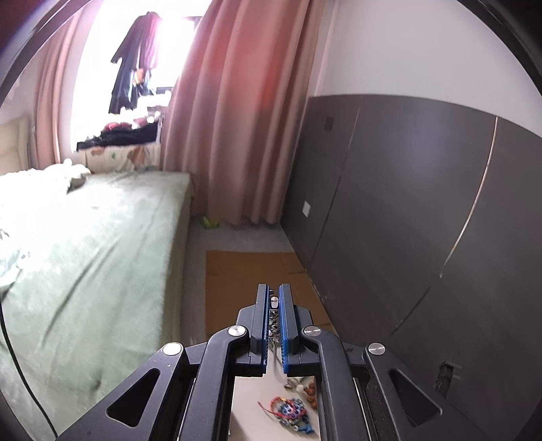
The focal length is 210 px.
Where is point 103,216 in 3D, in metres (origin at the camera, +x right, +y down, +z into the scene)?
(-0.821, -0.093, 0.761)

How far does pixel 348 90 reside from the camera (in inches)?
37.58

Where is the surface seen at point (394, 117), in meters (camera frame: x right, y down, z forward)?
(0.510, -0.499, 0.663)

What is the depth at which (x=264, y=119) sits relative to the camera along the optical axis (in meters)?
1.343

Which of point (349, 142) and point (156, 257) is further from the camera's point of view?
point (349, 142)

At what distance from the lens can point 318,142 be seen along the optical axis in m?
1.279

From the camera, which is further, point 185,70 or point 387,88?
point 185,70

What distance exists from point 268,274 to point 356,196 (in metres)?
0.734

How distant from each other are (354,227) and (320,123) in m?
0.784

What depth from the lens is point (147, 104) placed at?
125.4cm

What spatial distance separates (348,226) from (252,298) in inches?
25.74

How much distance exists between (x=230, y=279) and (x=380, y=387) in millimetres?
1246

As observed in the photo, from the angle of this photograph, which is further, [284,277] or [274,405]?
[284,277]

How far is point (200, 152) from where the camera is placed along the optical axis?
1.392 meters

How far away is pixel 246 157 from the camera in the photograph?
4.665ft

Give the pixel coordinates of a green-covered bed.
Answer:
(88,237)

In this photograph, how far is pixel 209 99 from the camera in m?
1.184

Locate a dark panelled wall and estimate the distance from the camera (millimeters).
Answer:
(407, 204), 653 millimeters

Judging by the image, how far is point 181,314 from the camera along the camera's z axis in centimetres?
93.8

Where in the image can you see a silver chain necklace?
(273, 307)
